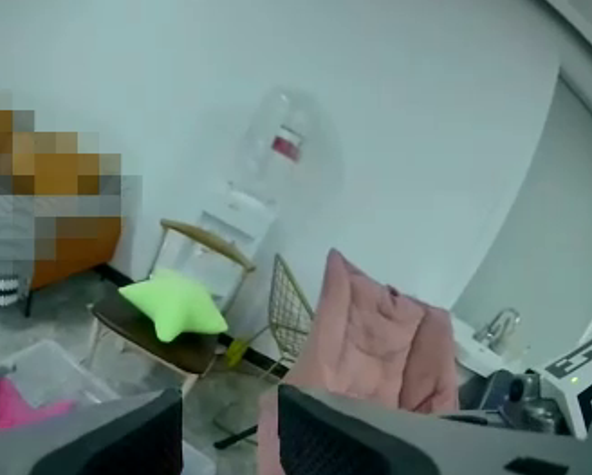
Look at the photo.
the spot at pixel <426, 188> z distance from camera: 132.0 cm
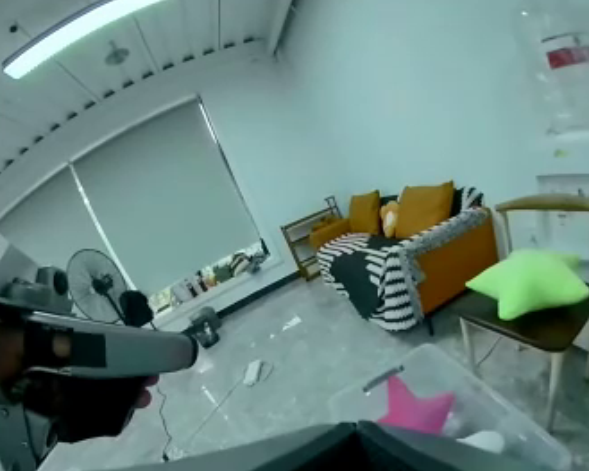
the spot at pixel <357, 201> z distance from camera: 254.2 cm
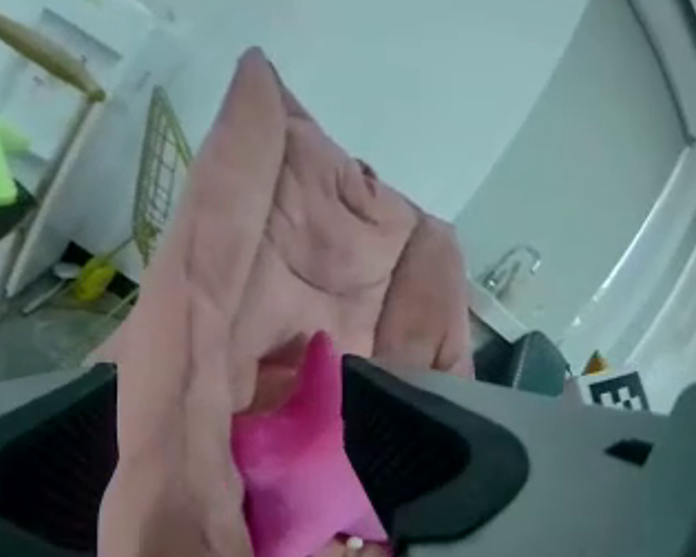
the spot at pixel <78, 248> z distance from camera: 85.5 cm
